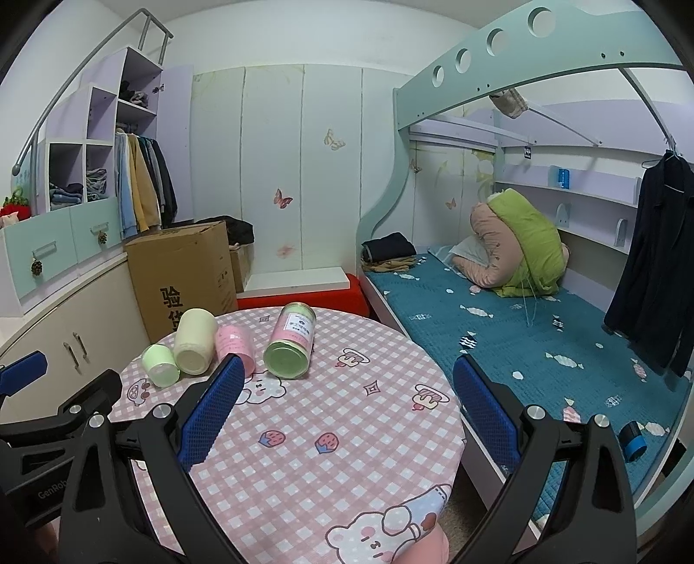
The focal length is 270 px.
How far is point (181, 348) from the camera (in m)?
0.35
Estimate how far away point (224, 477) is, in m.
0.21
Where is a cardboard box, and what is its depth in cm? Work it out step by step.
Pixel: (242, 253)
Endpoints: (240, 245), (243, 289)
Size in pixels = √((243 - 240)² + (289 - 245)²) = 44 px
Real size ≈ 25.6 cm
Distance from the camera = focal length × real size / size in pixels = 270 × 25.6 / 44 = 157.1 cm
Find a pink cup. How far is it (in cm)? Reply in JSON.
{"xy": [234, 339], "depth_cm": 38.0}
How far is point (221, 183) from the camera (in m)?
1.53
